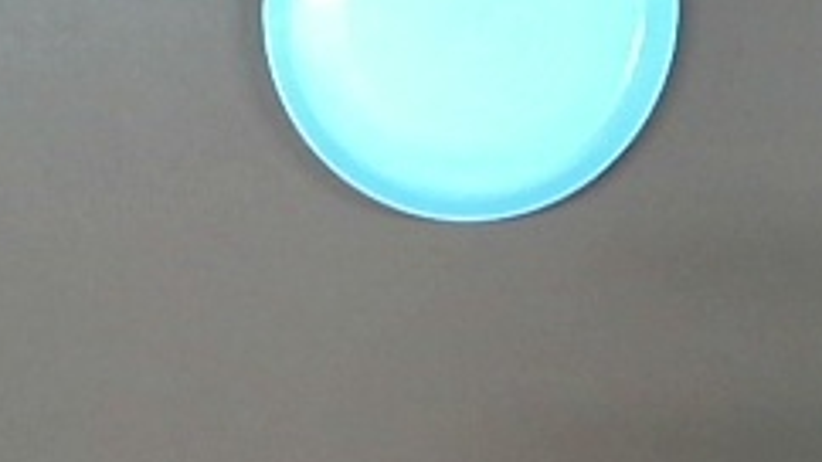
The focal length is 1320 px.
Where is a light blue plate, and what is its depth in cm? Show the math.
Pixel: (467, 1)
Endpoints: (263, 8), (677, 8)
Span in pixels = 677 - 263 = 414 px
Real span: about 18.6 cm
Distance from the camera = focal length * real span / span in pixels = 1320 * 18.6 / 414 = 59.3 cm
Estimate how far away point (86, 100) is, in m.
0.621
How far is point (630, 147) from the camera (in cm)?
61.4
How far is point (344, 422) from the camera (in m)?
0.646
